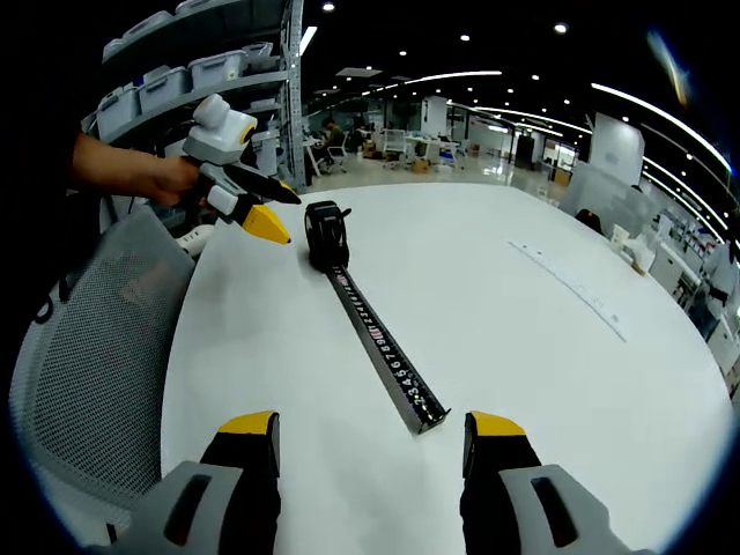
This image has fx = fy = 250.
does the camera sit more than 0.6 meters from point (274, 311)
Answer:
No.
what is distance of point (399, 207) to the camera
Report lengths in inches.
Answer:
21.0 inches from the camera.
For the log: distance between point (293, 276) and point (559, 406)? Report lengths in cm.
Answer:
Around 35.3 centimeters, point to point.
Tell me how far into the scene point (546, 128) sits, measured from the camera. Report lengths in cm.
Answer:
Point (546, 128) sits about 383.8 centimeters away.
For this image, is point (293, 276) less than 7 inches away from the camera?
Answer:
No.
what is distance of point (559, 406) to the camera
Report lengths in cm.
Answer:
Maybe 16.9 centimeters.
